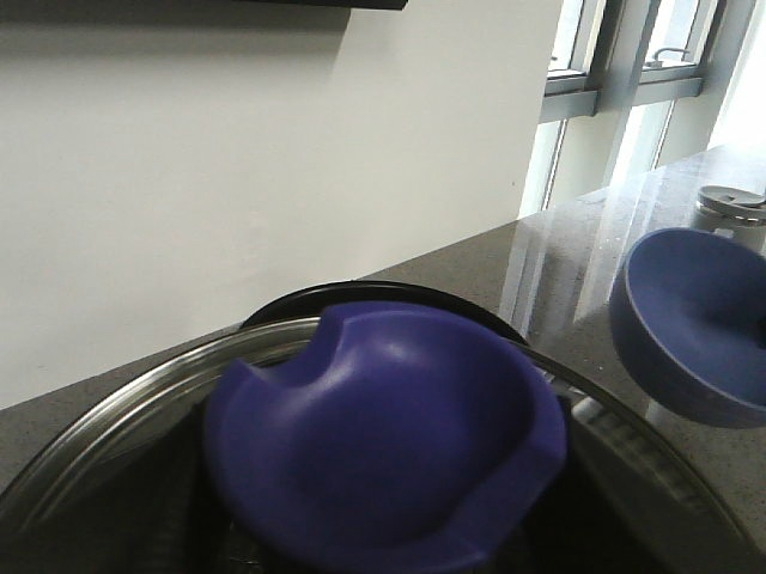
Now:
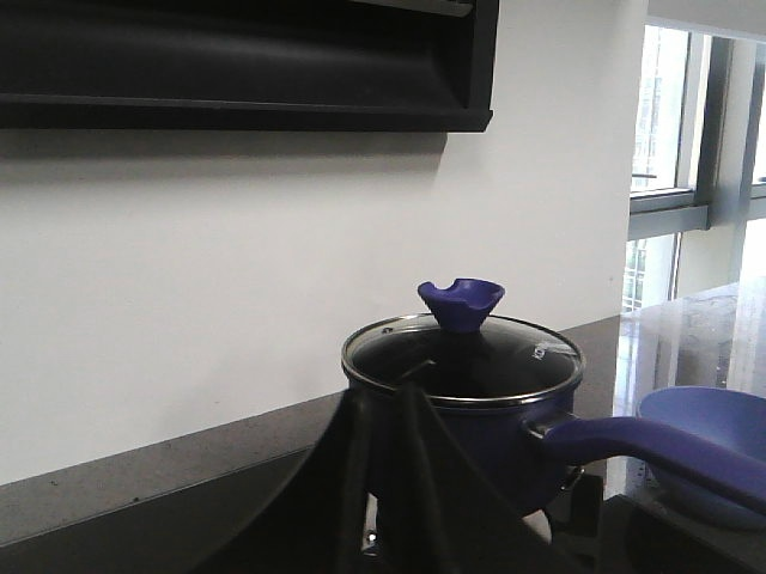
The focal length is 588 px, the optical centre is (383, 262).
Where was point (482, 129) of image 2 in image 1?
[400, 7]
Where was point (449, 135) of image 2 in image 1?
[353, 12]
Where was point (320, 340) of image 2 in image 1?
[185, 274]
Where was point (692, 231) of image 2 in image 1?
[578, 117]
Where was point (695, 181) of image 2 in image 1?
[590, 63]
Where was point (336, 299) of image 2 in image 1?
[206, 224]
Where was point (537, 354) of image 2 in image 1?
hidden
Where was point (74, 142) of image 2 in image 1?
out of view
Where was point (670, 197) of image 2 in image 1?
[564, 81]
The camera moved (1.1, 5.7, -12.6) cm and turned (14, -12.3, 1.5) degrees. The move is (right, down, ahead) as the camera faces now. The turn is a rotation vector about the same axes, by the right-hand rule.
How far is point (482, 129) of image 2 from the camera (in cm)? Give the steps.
Same point in image 1: (400, 7)
Lens distortion: small
With the camera's turn undone = (400, 7) rotated by (-14, 12.3, -1.5) degrees = (519, 158)
Disparity in x = 519 - 482 = 37 px
Pixels from centre = 519 - 383 = 136 px
Depth = (focal length * move right - pixels from centre * move ahead) / disparity = (588 * 1.1 - 136 * (-12.6)) / 37 = (646.8 - (-1713.6)) / 37 = 2360.4 / 37 = 63.8 cm
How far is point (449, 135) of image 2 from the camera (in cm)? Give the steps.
Same point in image 1: (353, 12)
Lens distortion: small
With the camera's turn undone = (353, 12) rotated by (-14, 12.3, -1.5) degrees = (474, 166)
Disparity in y = 166 - 135 = 31 px
Pixels from centre = 166 - 262 = -96 px
Depth = (focal length * move down - pixels from centre * move ahead) / disparity = (588 * 5.7 - (-96) * (-12.6)) / 31 = (3351.6 - 1209.6) / 31 = 2142 / 31 = 69.1 cm
